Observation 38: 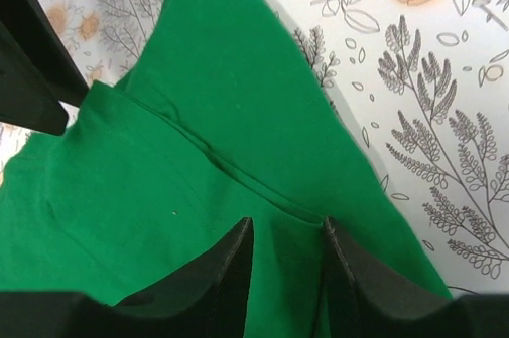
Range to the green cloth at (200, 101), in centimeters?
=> Estimated at 20.0 cm.
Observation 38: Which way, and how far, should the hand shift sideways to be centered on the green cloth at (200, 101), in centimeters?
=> 4.5 cm left.
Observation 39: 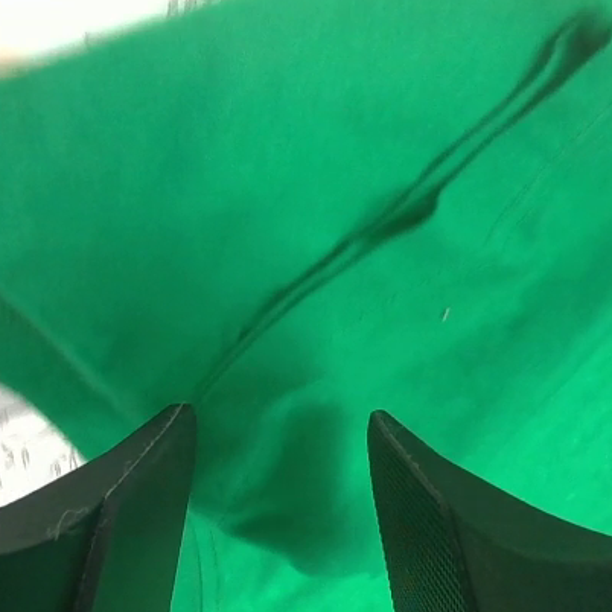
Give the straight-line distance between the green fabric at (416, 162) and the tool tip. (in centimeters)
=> Approximately 7.3 cm.
